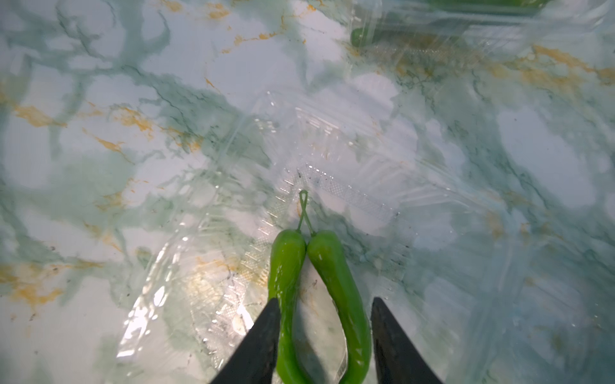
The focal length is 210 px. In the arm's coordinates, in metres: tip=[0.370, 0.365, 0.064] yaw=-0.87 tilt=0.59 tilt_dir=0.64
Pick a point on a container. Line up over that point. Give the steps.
Container: at (438, 255)
Going straight down, the gripper lands at: (316, 278)
Gap right in the image: about 0.084 m
Gap up in the image: about 0.016 m
Image right, in the arm's axes = (cos(yaw), sin(yaw)) = (cos(-0.87), sin(-0.87)) = (0.645, -0.764)
Image up, in the arm's axes = (-sin(yaw), cos(yaw)) = (0.764, 0.645)
Move = gap right * image right + gap up * image up = 0.084 * (0.645, -0.764) + 0.016 * (0.764, 0.645) = (0.066, -0.054) m
Goal = tip + move = (0.370, 0.365) + (0.066, -0.054) = (0.436, 0.311) m
Length of the move = sqrt(0.066^2 + (-0.054)^2) = 0.085 m
Lined up already (within 0.02 m)? 0.085 >= 0.02, so no
